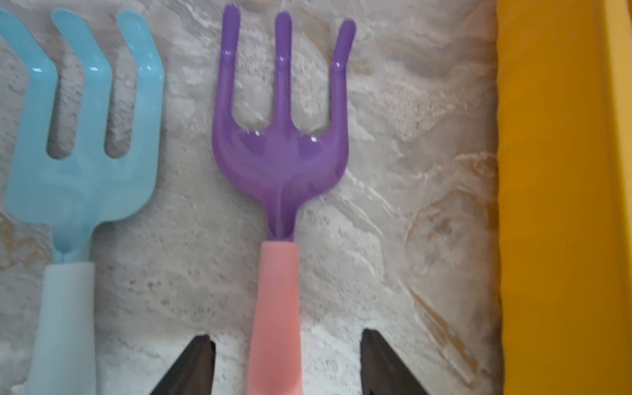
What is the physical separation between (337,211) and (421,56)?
10.4cm

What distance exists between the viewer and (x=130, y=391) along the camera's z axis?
4.73 inches

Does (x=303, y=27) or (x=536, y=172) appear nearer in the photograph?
(x=536, y=172)

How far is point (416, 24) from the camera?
0.588 ft

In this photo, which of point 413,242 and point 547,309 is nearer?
point 547,309

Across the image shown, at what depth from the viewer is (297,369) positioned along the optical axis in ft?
0.393

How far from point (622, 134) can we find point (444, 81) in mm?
92

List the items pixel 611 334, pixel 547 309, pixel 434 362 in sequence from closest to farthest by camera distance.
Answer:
pixel 611 334, pixel 547 309, pixel 434 362

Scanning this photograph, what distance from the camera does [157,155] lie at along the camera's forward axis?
130 millimetres

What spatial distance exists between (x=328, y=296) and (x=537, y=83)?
0.436ft

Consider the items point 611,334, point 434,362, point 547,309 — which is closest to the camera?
point 611,334

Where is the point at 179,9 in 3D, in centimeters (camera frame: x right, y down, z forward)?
(-7.7, -9.9, 14.8)

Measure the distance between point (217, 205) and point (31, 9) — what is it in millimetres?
141

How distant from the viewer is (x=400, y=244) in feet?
0.513

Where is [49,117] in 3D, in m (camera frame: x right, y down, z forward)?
(-0.129, -0.036, 0.123)

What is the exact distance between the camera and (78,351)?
105mm

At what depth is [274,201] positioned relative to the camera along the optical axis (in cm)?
13.5

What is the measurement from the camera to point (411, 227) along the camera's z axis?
15.9 centimetres

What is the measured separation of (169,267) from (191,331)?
0.029 meters

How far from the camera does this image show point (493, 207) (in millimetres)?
171

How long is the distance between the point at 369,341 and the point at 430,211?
9.2 cm

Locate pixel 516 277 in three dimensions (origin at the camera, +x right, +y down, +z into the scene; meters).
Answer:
(0.090, 0.034, 0.143)

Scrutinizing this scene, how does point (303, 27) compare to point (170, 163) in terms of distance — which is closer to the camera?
point (170, 163)
